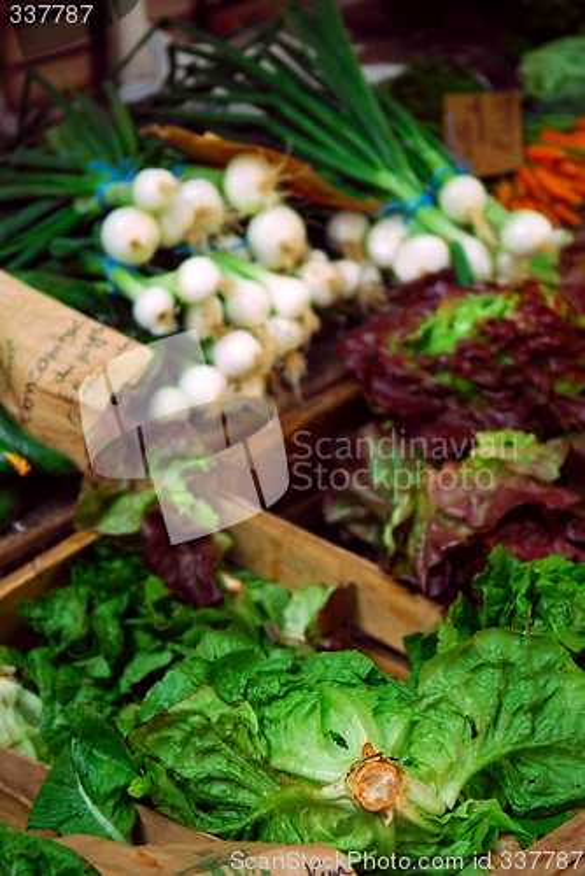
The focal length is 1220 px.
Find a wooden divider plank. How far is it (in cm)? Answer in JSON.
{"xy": [331, 568], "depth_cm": 157.8}
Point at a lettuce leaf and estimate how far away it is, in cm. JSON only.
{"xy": [88, 784], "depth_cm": 128.7}
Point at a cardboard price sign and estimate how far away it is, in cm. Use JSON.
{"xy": [486, 130], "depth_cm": 216.3}
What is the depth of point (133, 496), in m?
1.54
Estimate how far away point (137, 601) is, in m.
1.51
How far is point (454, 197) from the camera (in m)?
1.94
